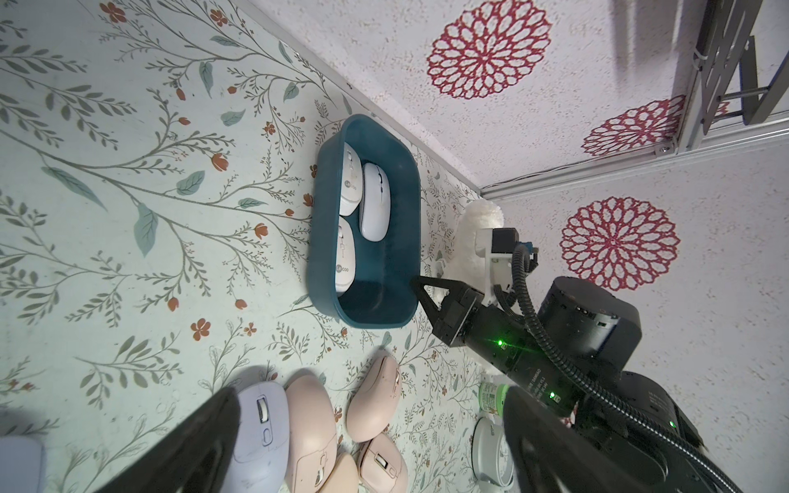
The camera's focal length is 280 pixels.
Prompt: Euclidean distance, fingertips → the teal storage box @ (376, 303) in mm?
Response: About 315 mm.

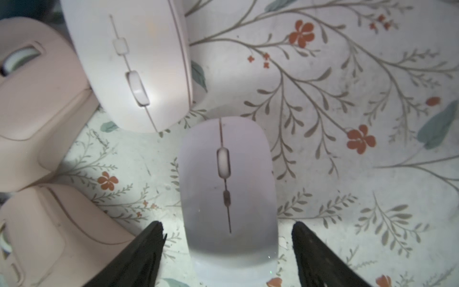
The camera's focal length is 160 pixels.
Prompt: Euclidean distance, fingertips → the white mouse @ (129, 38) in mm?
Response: About 111 mm.

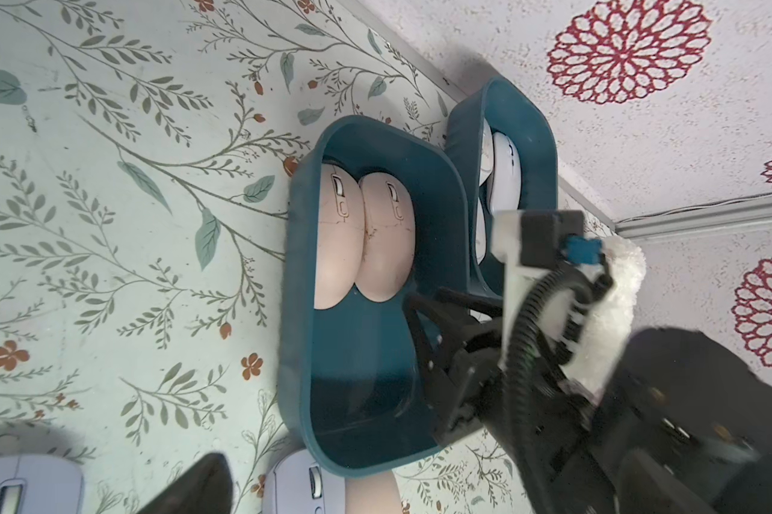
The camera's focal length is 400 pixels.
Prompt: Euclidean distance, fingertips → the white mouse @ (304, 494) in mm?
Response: About 235 mm.

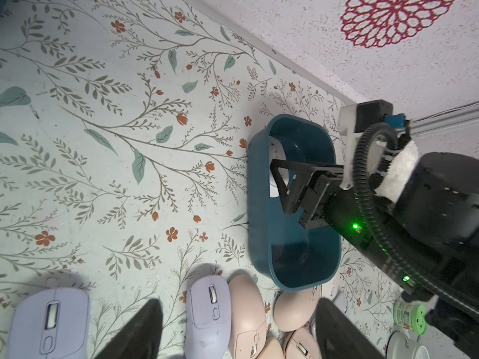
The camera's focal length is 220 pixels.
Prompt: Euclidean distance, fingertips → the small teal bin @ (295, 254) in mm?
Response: About 316 mm.

